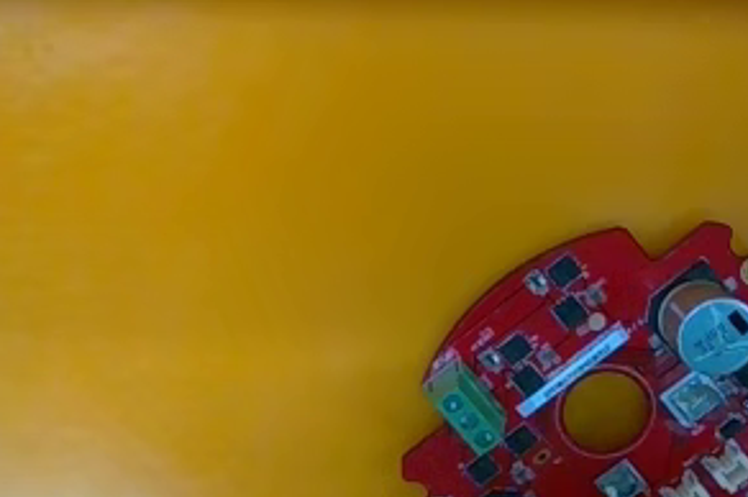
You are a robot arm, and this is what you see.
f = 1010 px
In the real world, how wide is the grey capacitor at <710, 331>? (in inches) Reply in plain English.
Side to side, the width of the grey capacitor at <710, 331> is about 0.8 inches.
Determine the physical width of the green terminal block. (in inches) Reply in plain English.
A gripper closing on the green terminal block needs an opening of about 0.4 inches.
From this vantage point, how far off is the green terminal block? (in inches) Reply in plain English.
The scene depth at the green terminal block is 8.4 inches.
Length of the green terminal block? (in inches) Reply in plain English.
Along its longest axis, the green terminal block measures 0.8 inches.
